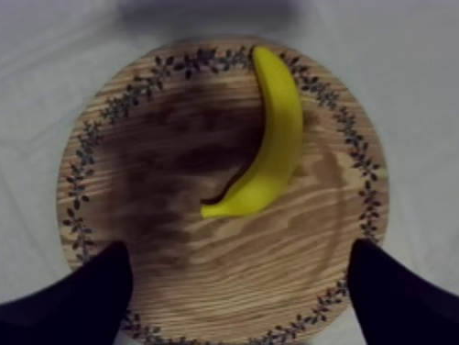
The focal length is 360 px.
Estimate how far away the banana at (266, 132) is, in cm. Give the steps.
True size ≈ 12.6 cm
Edges: (239, 215), (288, 68)
Size in pixels = sqrt((288 - 239)^2 + (215 - 68)^2) = 155 px
Distance = focal length * true size / size in pixels = 360 * 12.6 / 155 = 29.3 cm
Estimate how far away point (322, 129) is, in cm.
31.5
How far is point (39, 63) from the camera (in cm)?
26.3
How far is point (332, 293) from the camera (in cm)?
33.3
